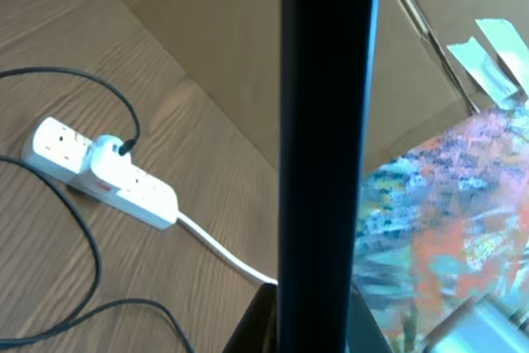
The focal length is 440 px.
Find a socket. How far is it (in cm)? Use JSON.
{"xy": [79, 162], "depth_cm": 49.8}
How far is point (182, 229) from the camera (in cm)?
63.2
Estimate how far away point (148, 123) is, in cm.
69.9
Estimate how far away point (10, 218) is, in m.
0.42
